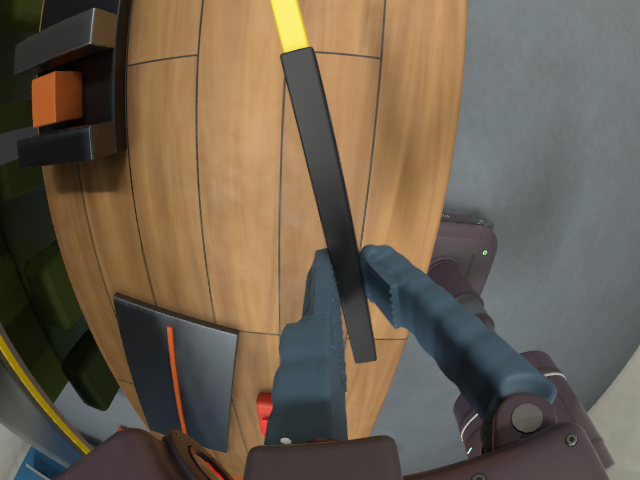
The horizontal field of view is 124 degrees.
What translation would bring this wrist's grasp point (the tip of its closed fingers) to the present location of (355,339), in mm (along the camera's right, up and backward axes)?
(15, -52, -4)

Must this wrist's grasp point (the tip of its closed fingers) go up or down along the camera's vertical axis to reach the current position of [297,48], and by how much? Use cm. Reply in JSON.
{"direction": "up", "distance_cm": 12.0}

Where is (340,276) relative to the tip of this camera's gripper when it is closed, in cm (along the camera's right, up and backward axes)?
(0.2, -0.3, 1.9)

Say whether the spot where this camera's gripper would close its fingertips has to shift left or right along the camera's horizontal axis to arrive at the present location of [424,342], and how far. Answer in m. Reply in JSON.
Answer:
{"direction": "right", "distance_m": 0.041}

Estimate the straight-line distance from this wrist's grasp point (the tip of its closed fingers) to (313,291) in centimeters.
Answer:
5.1

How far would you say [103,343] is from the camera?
459 mm

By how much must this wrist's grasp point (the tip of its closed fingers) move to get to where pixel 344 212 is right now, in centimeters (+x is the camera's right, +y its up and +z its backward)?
(0.3, 3.6, 3.7)

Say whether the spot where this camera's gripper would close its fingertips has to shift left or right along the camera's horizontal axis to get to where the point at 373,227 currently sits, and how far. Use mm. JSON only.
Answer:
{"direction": "right", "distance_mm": 54}

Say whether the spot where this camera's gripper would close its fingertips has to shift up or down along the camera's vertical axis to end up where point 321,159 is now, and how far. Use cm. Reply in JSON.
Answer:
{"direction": "up", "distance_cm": 6.3}

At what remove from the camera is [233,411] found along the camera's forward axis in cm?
52.8

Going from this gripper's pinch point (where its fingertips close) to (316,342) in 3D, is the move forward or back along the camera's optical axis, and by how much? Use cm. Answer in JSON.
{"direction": "back", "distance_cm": 8.8}

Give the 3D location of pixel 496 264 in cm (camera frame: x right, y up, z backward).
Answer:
(88.4, -12.3, -129.5)

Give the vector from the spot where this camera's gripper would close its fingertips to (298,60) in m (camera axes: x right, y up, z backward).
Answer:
(-0.022, 0.111, 0.072)

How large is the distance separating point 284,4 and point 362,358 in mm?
242

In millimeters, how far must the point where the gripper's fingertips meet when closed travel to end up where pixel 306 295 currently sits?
41

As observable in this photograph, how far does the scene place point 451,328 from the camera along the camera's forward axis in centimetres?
10.7

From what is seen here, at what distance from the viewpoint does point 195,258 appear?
37.1cm

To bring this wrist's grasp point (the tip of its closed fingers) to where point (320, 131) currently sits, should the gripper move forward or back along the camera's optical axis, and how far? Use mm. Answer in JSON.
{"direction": "back", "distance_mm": 56}
